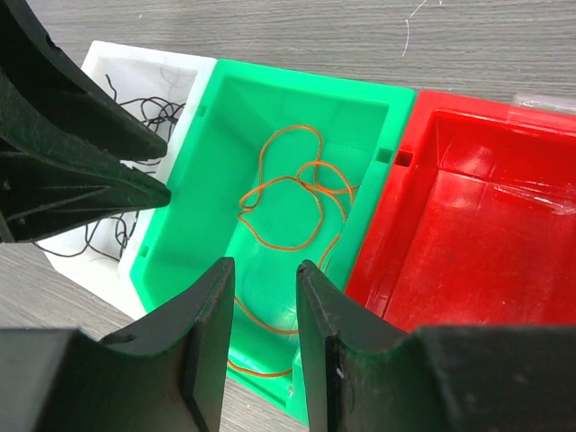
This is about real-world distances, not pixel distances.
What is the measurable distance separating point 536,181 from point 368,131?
0.094m

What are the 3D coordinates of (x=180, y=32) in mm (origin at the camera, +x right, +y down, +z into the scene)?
(-102, -173, 365)

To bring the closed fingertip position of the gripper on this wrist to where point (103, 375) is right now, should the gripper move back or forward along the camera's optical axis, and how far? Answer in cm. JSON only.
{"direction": "back", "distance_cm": 10.9}

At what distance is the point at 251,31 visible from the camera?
0.332 m

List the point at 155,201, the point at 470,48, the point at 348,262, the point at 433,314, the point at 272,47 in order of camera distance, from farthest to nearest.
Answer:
the point at 272,47
the point at 470,48
the point at 433,314
the point at 155,201
the point at 348,262

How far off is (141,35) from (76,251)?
228 millimetres

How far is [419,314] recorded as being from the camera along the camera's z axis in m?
0.234

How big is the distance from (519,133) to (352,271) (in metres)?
0.095

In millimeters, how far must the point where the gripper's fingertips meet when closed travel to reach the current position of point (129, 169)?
89

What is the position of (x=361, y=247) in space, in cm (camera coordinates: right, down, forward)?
(3.4, 1.4, 18.2)

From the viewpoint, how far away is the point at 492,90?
0.248m

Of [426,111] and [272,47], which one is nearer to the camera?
[426,111]

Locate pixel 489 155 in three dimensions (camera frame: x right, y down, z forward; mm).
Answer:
(104, -31, 206)

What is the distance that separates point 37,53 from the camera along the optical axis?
156 millimetres

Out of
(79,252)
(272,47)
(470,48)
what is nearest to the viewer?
(470,48)

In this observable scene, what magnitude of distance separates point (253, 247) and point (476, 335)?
252 mm

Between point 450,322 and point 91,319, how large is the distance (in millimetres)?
285

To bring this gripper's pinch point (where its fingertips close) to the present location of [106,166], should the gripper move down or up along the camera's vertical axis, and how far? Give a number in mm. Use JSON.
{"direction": "up", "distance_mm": 42}

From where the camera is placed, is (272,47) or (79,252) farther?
(272,47)

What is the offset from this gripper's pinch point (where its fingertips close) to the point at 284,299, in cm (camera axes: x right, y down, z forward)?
(0.7, 3.7, 11.7)

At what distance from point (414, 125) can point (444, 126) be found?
19 mm

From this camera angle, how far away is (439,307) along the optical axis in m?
0.231

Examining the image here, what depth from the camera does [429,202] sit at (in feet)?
0.805

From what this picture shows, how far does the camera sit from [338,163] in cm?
27.4

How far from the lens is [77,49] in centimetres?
41.9

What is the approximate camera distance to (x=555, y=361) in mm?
33

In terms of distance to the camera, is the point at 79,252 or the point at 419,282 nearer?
the point at 419,282
